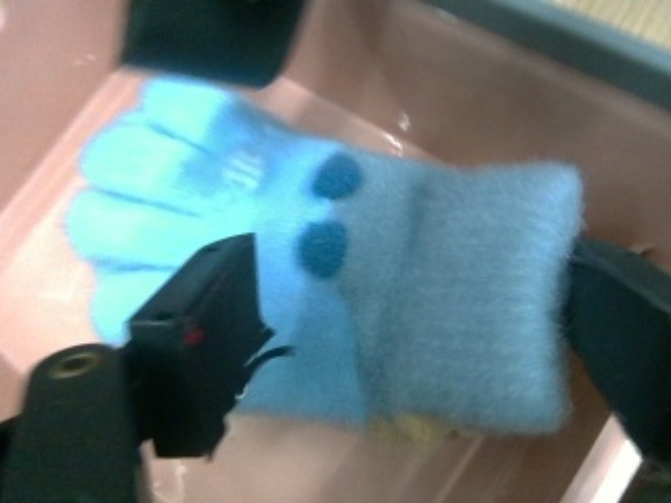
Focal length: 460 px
Input: How much deeper does the surface at (x=451, y=103) sit in the image than the surface at (x=126, y=365)?
Output: approximately 7.4 cm
Input: Can you tell how far the pink bin at (x=594, y=116) is from the camera?
Output: approximately 10.6 cm
Input: Please tell me the depth of the surface at (x=426, y=413) as seen from the camera.
Output: approximately 9.3 cm
Input: Estimate depth: the surface at (x=116, y=204).
Output: approximately 12.6 cm
Input: What's the z-distance of the surface at (x=401, y=154) from the camera?
Output: approximately 18.6 cm
Input: What is the distance between the camera and the surface at (x=573, y=187)?
Output: approximately 9.8 cm
